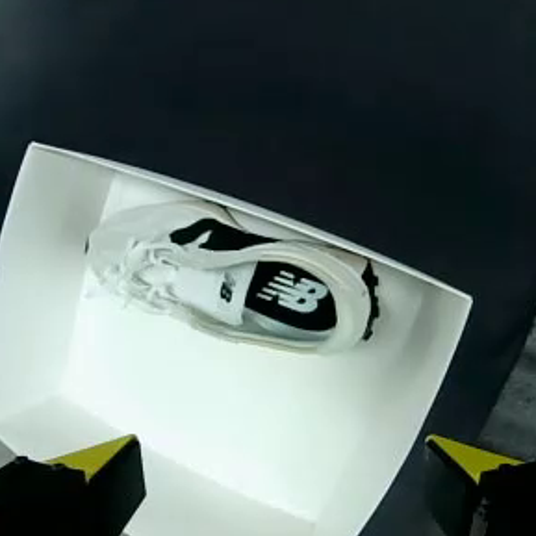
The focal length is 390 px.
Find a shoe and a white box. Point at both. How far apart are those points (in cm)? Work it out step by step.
Shoe: pixel (178, 258), depth ≈ 31.6 cm
White box: pixel (273, 447), depth ≈ 40.1 cm
Gap in the image plane ≈ 20.9 cm
Depth gap = 40.1 - 31.6 = 8.5 cm
Total distance = √(gap in the image plane² + depth gap²) = √(20.9² + 8.5²) = 22.6 cm
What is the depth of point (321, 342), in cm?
28.9
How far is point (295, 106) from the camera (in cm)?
36.7
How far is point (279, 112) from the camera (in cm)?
37.1
